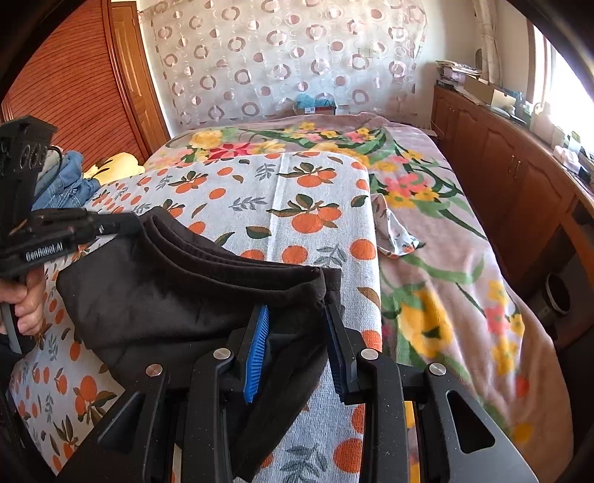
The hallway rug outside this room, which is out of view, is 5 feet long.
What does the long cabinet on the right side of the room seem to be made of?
It seems to be made of wood.
What's the camera's distance to the small crumpled cloth at (393,230)?
Approx. 0.505 metres.
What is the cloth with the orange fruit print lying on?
It is lying on the bed, over the floral bedspread.
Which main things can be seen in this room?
Bed, floral bedspread, fruit-print cloth, dark garment, blue denim, yellow item, curtain, wooden cabinet, black grippers, hand
How far away does the dark brown pants at (178,293) sit from the point where this was shot?
Approx. 0.141 metres.
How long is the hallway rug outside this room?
The hallway rug is 5 feet long.
When you look at this picture and think about how far things are from the camera, which would you say is nearer, pixel (459,149) or pixel (149,287)?
Pixel (149,287).
Pick the farther one: the orange-print cloth at (316,196) or pixel (103,206).
Pixel (103,206).
